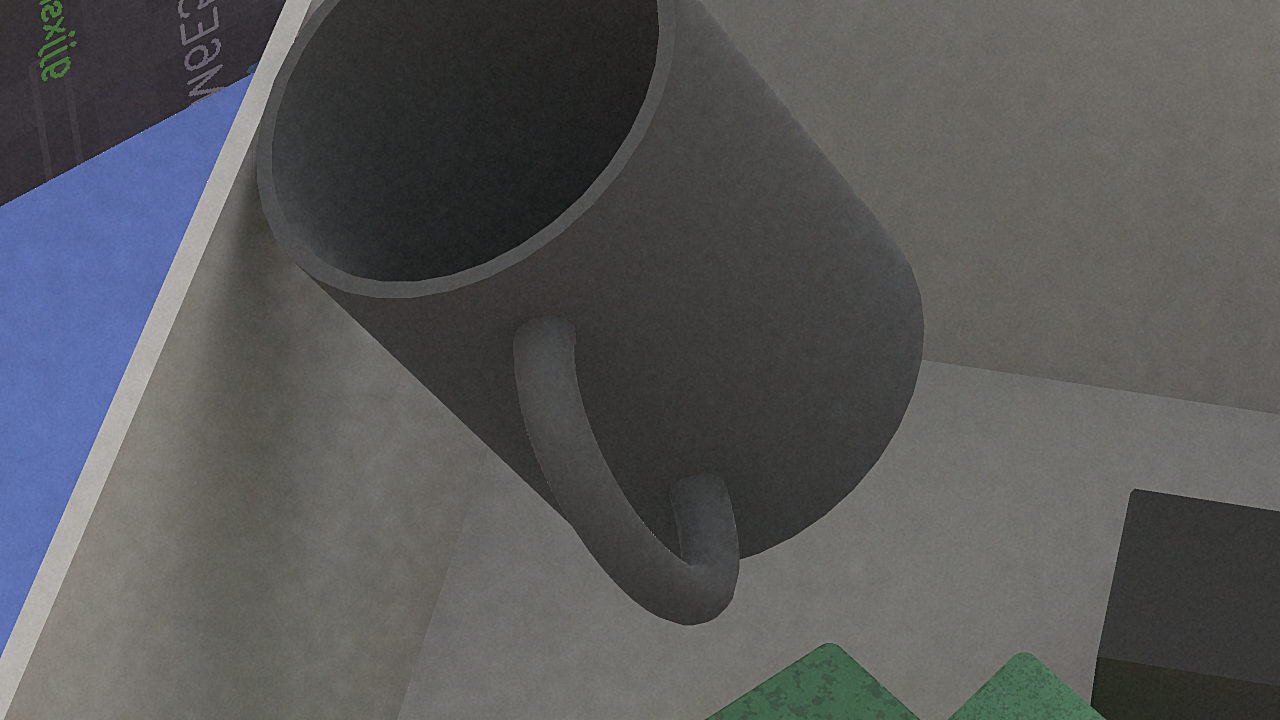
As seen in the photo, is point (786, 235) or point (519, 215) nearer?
point (786, 235)

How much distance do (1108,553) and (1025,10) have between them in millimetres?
127

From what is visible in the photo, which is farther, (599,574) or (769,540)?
(599,574)

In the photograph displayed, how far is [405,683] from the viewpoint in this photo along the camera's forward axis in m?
0.852

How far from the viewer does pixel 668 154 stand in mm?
625

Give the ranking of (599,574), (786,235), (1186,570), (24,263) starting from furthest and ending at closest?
(24,263) > (599,574) > (1186,570) > (786,235)

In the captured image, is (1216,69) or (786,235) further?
(1216,69)

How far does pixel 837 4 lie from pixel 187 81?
0.353m

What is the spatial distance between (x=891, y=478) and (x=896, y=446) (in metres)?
0.010

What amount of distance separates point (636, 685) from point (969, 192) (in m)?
0.135

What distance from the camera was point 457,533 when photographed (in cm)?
88.3

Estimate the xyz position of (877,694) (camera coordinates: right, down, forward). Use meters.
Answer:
(0.049, 0.069, 0.809)

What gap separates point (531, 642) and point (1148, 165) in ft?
0.564

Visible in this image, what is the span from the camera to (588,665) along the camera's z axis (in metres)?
0.859

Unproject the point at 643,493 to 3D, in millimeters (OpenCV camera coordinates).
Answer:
(1, 23, 676)

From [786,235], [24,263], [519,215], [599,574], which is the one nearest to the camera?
[786,235]

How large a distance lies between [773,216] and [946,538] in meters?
0.245

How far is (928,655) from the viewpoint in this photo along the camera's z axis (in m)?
0.860

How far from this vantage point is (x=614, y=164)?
2.031 ft

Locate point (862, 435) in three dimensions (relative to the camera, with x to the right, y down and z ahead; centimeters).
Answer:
(3.9, 1.3, 68.6)

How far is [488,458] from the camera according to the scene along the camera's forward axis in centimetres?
90.2

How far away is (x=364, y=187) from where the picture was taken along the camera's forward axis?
2.238 feet

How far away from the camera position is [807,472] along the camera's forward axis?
682mm
